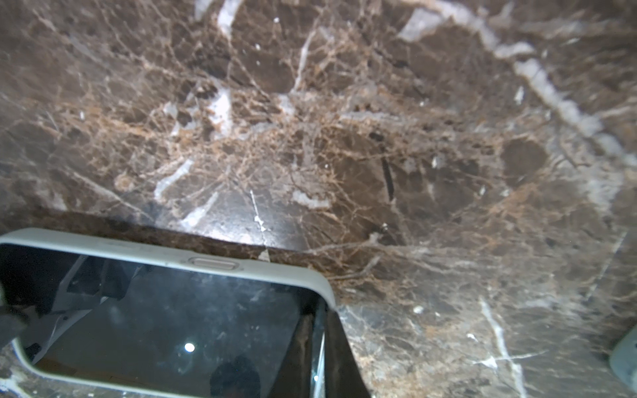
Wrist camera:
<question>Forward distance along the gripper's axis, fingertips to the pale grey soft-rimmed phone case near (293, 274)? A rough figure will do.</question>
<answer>0.01 m</answer>
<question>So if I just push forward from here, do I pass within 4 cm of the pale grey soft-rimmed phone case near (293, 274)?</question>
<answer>yep</answer>
